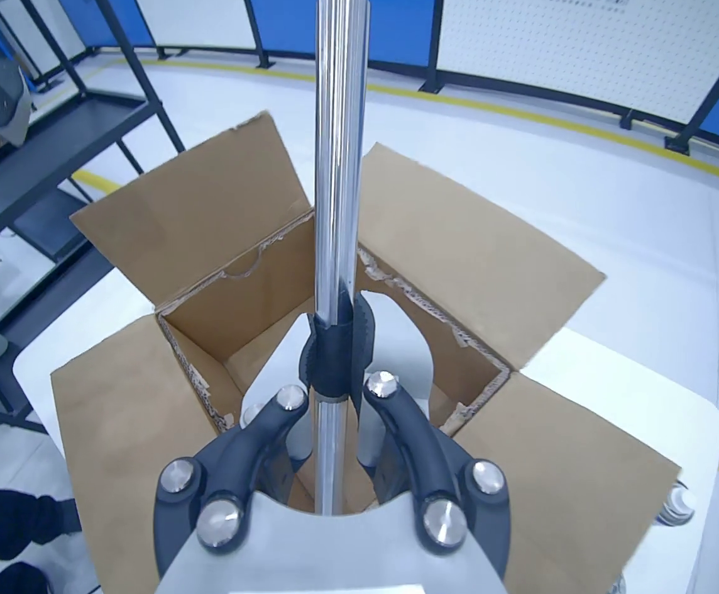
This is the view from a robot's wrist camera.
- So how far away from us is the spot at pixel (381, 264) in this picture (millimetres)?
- Maybe 344 millimetres.
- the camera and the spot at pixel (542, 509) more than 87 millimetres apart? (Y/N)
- Y.
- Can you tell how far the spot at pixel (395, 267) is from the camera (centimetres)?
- Somewhere near 33.4 centimetres.
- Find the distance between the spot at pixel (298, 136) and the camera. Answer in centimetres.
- Around 178.2 centimetres.
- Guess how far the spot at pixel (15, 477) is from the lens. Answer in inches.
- The depth is 35.1 inches.
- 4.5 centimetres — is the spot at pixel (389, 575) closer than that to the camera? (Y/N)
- N.
